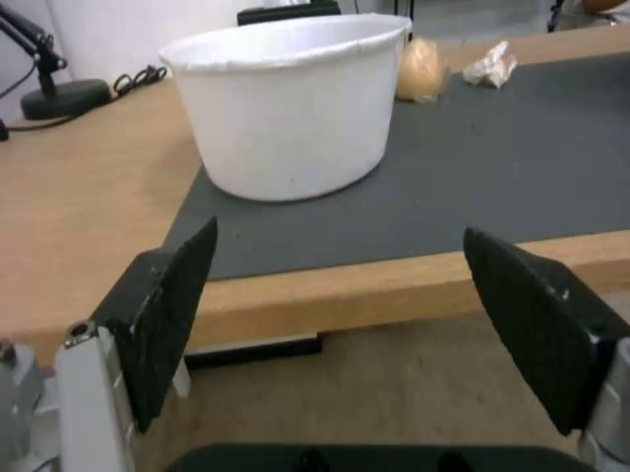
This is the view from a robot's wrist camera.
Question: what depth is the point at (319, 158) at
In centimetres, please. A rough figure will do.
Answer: about 24 cm

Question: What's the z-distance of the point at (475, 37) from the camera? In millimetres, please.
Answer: about 2943 mm

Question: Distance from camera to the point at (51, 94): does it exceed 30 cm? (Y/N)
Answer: Y

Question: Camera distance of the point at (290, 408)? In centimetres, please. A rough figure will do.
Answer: about 103 cm

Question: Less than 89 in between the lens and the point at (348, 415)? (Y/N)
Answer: Y

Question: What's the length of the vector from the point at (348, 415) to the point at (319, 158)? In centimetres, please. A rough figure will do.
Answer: about 88 cm

